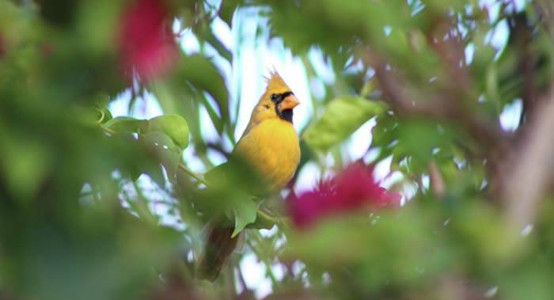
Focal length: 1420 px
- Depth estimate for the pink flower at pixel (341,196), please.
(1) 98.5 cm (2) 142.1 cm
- 1
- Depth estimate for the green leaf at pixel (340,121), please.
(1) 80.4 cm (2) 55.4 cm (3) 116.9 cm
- 3
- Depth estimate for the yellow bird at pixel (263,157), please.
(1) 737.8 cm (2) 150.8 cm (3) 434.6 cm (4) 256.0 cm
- 2
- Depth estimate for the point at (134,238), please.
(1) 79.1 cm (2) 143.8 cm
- 1
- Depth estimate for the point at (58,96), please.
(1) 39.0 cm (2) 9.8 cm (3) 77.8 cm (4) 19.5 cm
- 3
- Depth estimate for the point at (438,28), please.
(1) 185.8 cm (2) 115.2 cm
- 2
